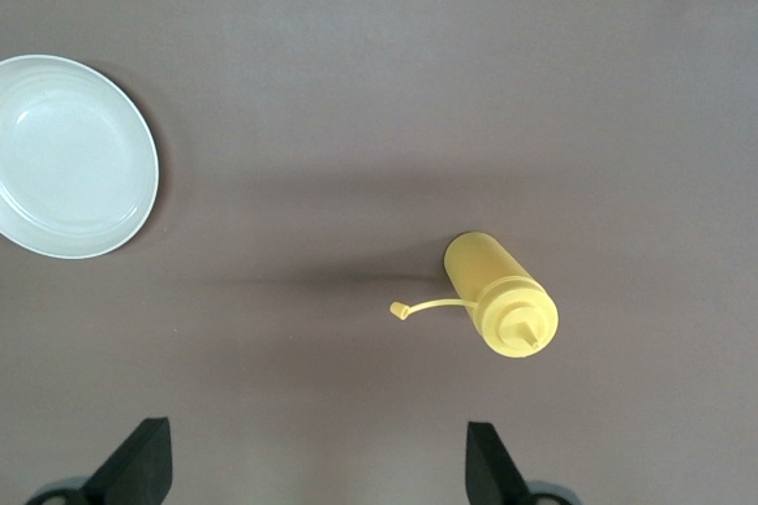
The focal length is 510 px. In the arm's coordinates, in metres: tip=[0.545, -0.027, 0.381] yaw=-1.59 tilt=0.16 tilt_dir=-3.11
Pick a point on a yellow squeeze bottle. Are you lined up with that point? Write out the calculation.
Yellow squeeze bottle: at (513, 314)
Where the gripper would land: (338, 209)
Gap right in the picture ≈ 0.136 m
Gap up in the picture ≈ -0.050 m
Picture right, in the arm's axes = (cos(yaw), sin(yaw)) = (cos(-1.59), sin(-1.59)) = (-0.019, -1.000)
Picture up, in the arm's axes = (-sin(yaw), cos(yaw)) = (1.000, -0.019)
Move = gap right × picture right + gap up × picture up = 0.136 × (-0.019, -1.000) + (-0.050) × (1.000, -0.019) = (-0.053, -0.135) m
New position = tip + move = (0.545, -0.027) + (-0.053, -0.135) = (0.492, -0.162) m
Distance to move = √((-0.053)² + (-0.135)²) = 0.145 m
Lined up (within 0.02 m)? 0.145 ≥ 0.02, so no
